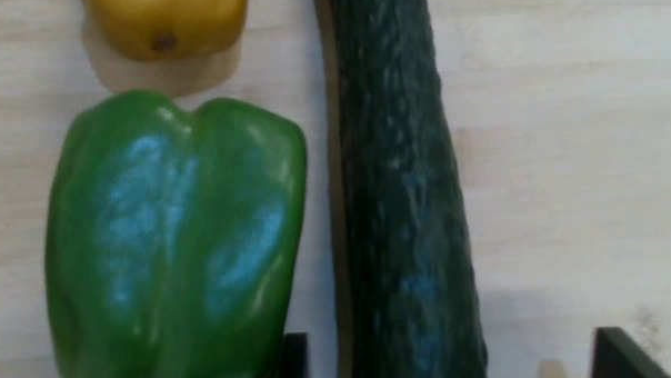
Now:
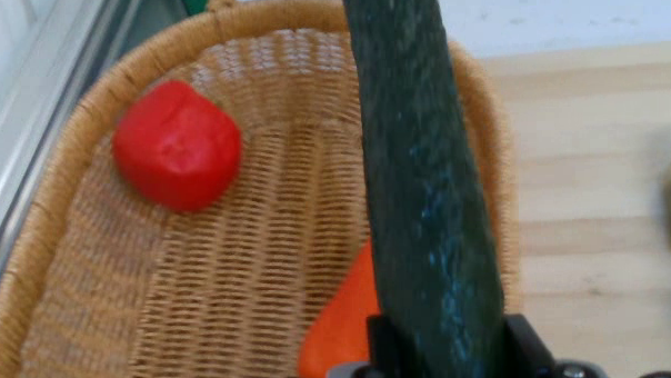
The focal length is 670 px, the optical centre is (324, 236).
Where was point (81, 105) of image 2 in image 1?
out of view
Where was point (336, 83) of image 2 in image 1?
out of view
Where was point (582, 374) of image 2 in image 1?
on the gripper
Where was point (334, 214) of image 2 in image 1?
out of view
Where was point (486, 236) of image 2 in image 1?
moved
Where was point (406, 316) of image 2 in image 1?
moved
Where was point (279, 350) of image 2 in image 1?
out of view
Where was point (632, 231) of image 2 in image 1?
[39, 12]
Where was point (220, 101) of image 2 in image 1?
out of view
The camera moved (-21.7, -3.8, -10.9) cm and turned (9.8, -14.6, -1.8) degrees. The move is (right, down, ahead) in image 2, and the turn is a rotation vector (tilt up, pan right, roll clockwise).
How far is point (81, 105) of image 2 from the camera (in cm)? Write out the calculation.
Match in image 1: out of view, so can't triangulate
Depth by eye: about 44.6 cm
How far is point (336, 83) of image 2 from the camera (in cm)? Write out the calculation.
Match in image 1: out of view, so can't triangulate
Depth by eye: about 48.6 cm
